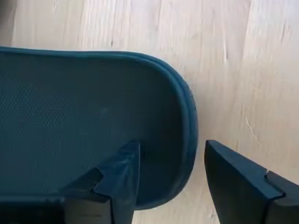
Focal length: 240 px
What is the lateral distance, with direction, from the gripper tips to the black slide at 44,102?
A: right 6cm
B: left 6cm
Answer: B
How far forward is the black slide at 44,102, measured from the fingertips along where the gripper points? Roughly is fine.
Answer: 2cm
